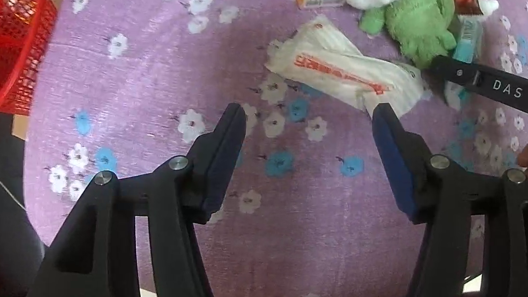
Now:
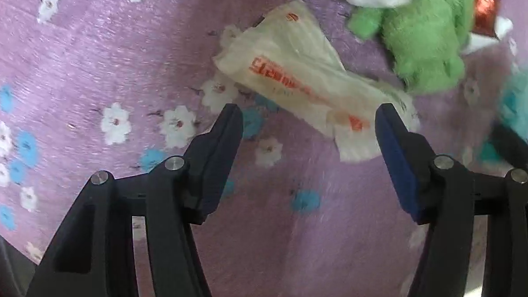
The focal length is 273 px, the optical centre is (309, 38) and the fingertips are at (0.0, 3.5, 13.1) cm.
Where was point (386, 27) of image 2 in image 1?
[388, 21]
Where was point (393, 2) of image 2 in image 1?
[387, 0]
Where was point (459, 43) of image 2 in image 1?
[445, 20]
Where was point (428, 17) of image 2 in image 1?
[416, 4]
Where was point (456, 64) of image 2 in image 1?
[448, 37]
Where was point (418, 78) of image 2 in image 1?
[420, 53]
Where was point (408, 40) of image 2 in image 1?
[405, 25]
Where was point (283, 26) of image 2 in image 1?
[313, 32]
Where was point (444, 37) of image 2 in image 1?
[432, 17]
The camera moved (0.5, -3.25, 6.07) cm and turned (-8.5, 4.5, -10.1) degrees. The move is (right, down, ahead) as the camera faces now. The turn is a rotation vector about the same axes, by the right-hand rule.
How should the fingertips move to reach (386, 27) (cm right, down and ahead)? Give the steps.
Same point in image 1: (388, 21)
Lens distortion: small
Corrected for the turn = (388, 21) rotated by (8.5, -4.5, 10.1) degrees = (372, -7)
Shift in y = -7 - 27 = -34 px
Pixels from centre = -7 - 38 = -45 px
Depth = (focal length * move down - pixels from centre * move ahead) / shift = (273 * (-3.25) - (-45) * 6.07) / (-34) = (-887.25 - (-273.15)) / (-34) = -614.1 / (-34) = 18.1 cm
Right of the camera = (x - centre x) * depth / focal length = (386 - 309) * 18.1 / 273 = 5.1 cm
Down from the camera = (y - centre y) * depth / focal length = (27 - 38) * 18.1 / 273 = -0.7 cm
Offset = (right, down, depth) - fingertips = (5.1, -0.7, 18.1) - (0.0, 3.5, 13.1) = (5.1, -4.2, 5.0) cm
If I closed now, would that point be between the fingertips? no
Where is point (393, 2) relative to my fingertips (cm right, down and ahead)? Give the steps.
Same point in image 1: (387, 0)
Lens distortion: small
Corrected for the turn = (387, 0) rotated by (8.5, -4.5, 10.1) degrees = (375, -28)
Shift in y = -28 - 2 = -30 px
Pixels from centre = -28 - 38 = -66 px
Depth = (focal length * move down - pixels from centre * move ahead) / shift = (273 * (-3.25) - (-66) * 6.07) / (-30) = (-887.25 - (-400.62)) / (-30) = -486.63 / (-30) = 16.2 cm
Right of the camera = (x - centre x) * depth / focal length = (393 - 309) * 16.2 / 273 = 5.0 cm
Down from the camera = (y - centre y) * depth / focal length = (2 - 38) * 16.2 / 273 = -2.1 cm
Offset = (right, down, depth) - fingertips = (5.0, -2.1, 16.2) - (0.0, 3.5, 13.1) = (5.0, -5.6, 3.1) cm
If I closed now, would that point be between the fingertips? no
